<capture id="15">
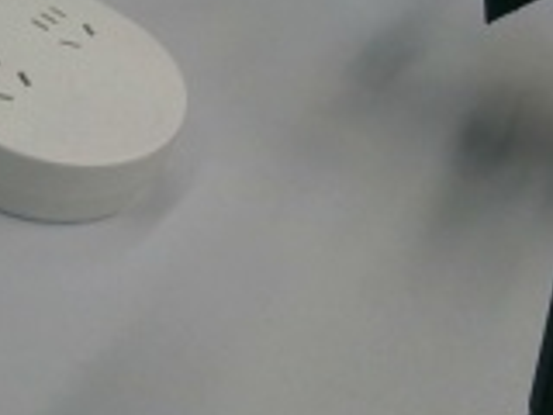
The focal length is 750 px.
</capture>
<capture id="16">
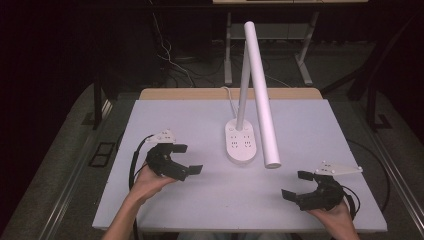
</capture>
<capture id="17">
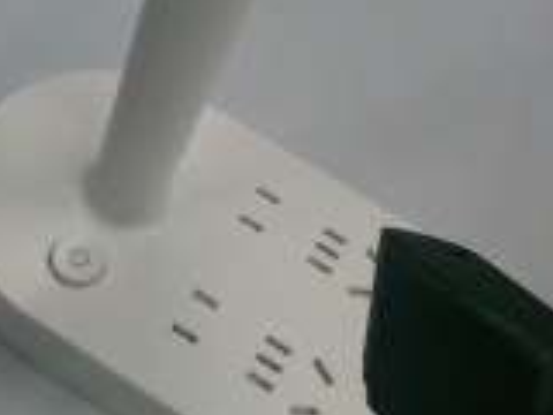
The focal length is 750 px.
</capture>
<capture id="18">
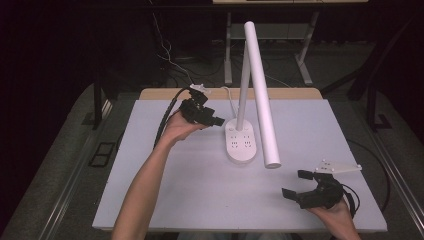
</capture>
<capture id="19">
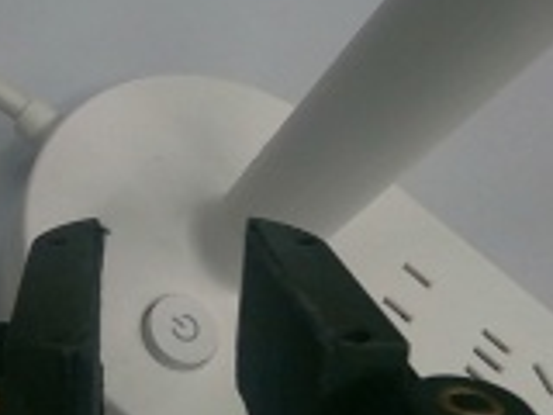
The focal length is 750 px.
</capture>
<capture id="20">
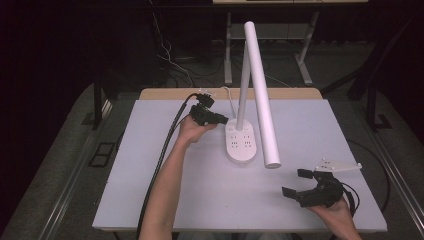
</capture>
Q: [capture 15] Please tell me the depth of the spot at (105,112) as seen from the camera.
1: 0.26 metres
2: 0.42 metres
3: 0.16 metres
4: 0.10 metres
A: 1
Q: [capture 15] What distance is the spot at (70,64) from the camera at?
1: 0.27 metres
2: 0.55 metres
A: 1
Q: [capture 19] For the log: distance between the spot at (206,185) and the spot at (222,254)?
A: 0.02 metres.
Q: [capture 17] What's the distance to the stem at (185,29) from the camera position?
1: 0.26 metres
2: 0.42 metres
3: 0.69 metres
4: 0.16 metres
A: 4
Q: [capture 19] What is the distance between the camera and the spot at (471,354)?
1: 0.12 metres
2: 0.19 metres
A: 2
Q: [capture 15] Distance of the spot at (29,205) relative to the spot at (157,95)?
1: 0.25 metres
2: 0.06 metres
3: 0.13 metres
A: 2
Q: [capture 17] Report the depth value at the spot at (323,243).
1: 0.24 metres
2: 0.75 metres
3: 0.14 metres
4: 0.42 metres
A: 1
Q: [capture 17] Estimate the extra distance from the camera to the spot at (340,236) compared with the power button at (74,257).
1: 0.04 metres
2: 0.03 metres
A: 1
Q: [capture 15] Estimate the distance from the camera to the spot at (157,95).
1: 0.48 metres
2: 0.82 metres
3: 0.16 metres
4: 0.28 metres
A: 4
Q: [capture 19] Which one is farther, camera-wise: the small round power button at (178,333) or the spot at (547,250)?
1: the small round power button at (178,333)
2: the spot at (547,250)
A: 2
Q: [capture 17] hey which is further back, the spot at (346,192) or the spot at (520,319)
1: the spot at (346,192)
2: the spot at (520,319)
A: 1
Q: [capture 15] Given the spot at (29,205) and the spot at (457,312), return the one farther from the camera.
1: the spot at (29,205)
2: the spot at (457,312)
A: 2
